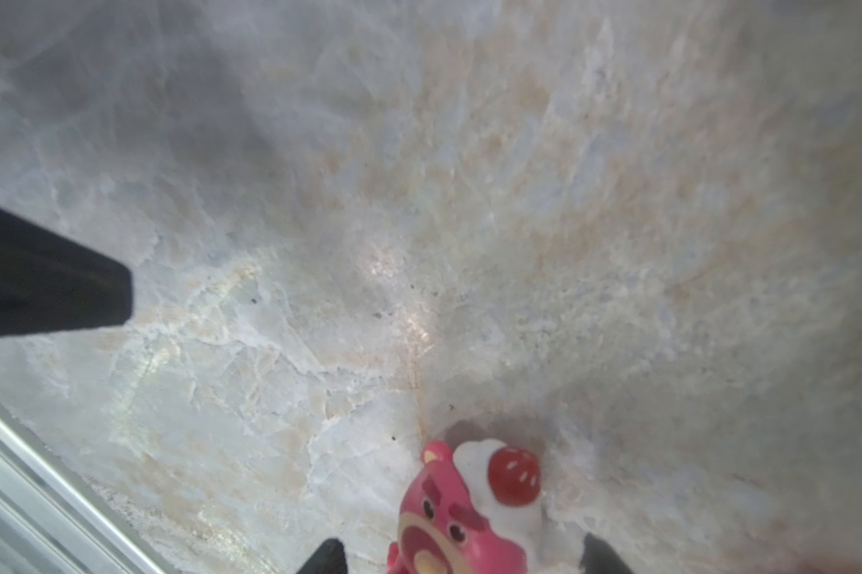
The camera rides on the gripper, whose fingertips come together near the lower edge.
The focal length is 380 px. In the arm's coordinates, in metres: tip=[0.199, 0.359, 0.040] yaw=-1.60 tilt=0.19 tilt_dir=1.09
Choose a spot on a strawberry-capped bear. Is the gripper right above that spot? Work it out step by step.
Strawberry-capped bear: pixel (472, 518)
Going straight down, the gripper lands at: (460, 560)
Offset right in the picture: about 0.003 m
Offset up in the picture: about 0.015 m
Picture right, in the arm's axes = (cos(yaw), sin(yaw)) = (cos(-1.60), sin(-1.60)) = (-0.029, -1.000)
Picture up, in the arm's axes = (-sin(yaw), cos(yaw)) = (1.000, -0.029)
Move = offset right * picture right + offset up * picture up = 0.003 * (-0.029, -1.000) + 0.015 * (1.000, -0.029) = (0.015, -0.003) m
Target = tip + move = (0.199, 0.359) + (0.015, -0.003) = (0.214, 0.356) m
Length of the move = sqrt(0.015^2 + (-0.003)^2) = 0.015 m
Lined up (within 0.02 m)? 0.015 < 0.02, so yes
